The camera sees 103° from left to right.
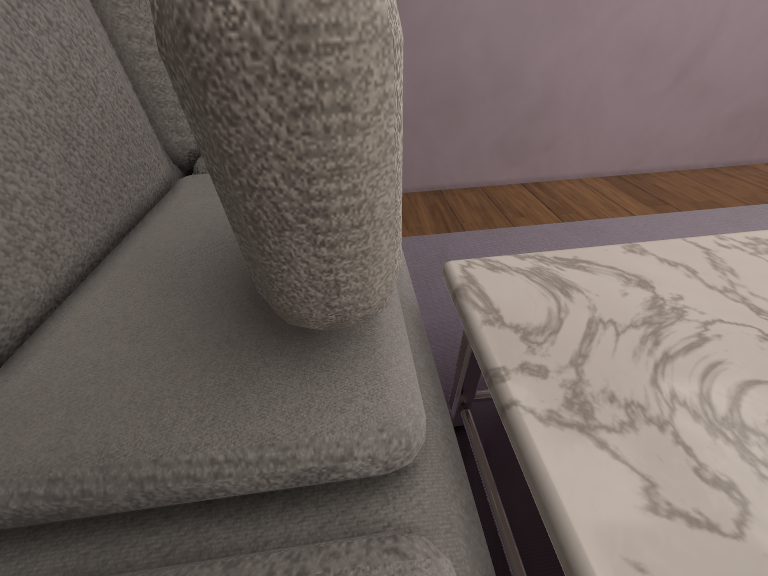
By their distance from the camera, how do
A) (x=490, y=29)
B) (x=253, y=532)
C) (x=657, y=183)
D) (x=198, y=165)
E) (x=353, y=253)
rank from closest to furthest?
(x=353, y=253) → (x=253, y=532) → (x=198, y=165) → (x=490, y=29) → (x=657, y=183)

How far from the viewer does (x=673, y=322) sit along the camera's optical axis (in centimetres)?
51.7

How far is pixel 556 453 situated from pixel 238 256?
647mm

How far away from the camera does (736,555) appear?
298 mm

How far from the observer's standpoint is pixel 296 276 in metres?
0.292

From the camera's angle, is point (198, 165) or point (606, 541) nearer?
point (606, 541)

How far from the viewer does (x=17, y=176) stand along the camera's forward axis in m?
0.497

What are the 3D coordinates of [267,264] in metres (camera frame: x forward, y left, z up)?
(0.289, 0.110, 0.022)

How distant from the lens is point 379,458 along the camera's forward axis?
14.86 inches

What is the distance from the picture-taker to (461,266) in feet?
2.129

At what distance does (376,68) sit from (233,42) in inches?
3.46

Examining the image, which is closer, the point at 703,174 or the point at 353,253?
the point at 353,253

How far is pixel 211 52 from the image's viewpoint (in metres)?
0.181

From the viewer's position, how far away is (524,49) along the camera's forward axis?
1.584 metres

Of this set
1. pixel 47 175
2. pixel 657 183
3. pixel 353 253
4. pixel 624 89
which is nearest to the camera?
pixel 353 253

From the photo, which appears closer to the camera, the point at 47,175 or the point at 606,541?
the point at 606,541

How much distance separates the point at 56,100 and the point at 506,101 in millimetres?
1886

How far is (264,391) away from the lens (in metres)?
0.412

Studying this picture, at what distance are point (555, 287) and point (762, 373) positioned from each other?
290mm

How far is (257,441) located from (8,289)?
0.469 metres

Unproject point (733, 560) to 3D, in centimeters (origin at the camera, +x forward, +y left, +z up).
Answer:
(29.5, -33.7, -26.3)

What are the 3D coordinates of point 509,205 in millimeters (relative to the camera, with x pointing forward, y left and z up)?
(1850, -758, 499)

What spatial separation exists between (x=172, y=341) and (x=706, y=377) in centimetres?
79.9
